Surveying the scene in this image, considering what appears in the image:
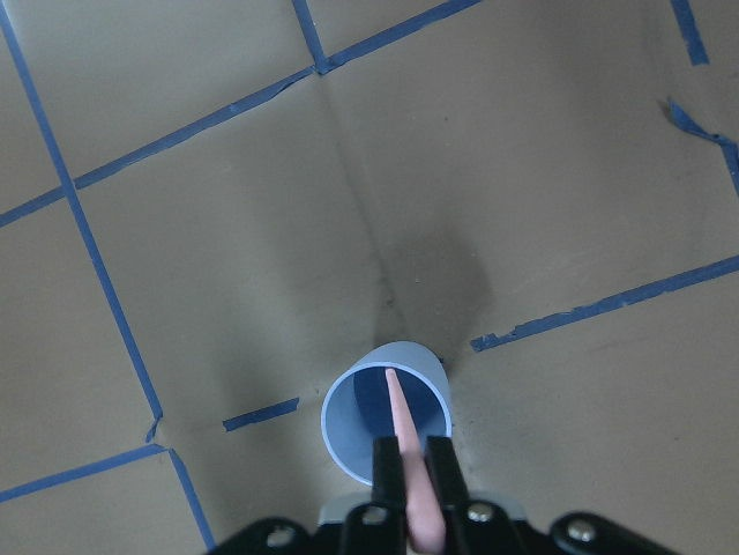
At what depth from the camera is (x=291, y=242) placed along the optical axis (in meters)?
0.427

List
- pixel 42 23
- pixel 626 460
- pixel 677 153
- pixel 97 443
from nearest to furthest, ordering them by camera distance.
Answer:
pixel 677 153, pixel 626 460, pixel 42 23, pixel 97 443

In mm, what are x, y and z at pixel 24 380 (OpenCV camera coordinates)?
(-327, 100, 494)

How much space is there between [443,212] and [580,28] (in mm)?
156

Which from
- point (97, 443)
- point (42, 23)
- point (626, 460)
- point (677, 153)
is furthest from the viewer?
point (97, 443)

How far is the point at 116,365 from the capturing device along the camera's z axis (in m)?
0.473

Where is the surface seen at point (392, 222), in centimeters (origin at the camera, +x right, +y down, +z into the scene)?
(1.2, -3.9, 40.8)

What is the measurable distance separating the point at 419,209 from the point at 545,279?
106mm

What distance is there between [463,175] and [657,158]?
0.132 m

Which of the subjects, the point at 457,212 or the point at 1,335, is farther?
the point at 1,335

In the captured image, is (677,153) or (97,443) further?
(97,443)

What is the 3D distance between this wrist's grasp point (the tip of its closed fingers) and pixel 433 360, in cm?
23.0

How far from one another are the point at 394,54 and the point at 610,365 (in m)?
0.278

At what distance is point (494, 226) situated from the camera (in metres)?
0.394

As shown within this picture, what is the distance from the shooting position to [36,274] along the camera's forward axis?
0.478 m

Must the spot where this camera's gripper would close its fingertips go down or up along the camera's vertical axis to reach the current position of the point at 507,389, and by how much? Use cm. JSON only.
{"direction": "down", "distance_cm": 2.7}

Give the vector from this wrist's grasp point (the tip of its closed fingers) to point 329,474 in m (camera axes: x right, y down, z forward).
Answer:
(-0.050, 0.107, 0.285)

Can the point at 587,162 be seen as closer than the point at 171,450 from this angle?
Yes

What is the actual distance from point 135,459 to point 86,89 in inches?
12.79

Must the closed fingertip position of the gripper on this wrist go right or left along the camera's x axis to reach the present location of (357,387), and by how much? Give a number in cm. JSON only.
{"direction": "left", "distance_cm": 2.4}

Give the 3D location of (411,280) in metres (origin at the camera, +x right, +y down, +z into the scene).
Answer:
(0.027, 0.005, 0.411)

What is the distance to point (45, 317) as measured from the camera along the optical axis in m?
0.481

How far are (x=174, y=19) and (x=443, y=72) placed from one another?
220mm

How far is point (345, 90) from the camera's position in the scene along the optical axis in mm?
404

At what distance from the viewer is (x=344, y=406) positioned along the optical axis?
35.5cm

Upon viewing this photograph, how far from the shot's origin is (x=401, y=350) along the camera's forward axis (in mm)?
365

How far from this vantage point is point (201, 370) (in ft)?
1.498
